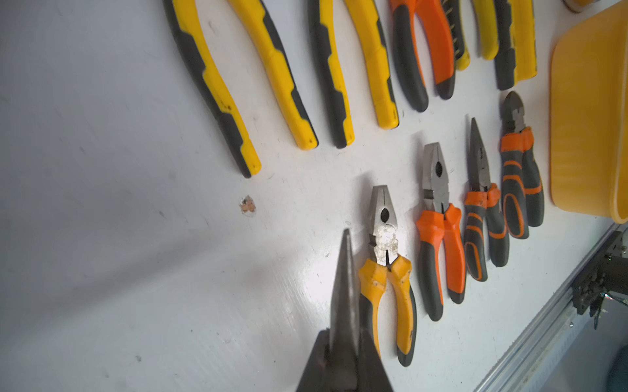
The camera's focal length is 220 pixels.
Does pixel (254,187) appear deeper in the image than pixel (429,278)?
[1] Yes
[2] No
2
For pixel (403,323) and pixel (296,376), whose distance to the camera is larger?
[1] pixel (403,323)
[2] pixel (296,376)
1
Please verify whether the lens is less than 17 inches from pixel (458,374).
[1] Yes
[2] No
1
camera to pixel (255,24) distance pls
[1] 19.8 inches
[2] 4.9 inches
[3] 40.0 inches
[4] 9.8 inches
2
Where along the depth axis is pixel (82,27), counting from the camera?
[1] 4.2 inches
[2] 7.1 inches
1
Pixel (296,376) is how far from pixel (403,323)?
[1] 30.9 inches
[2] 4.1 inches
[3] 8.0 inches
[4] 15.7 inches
2
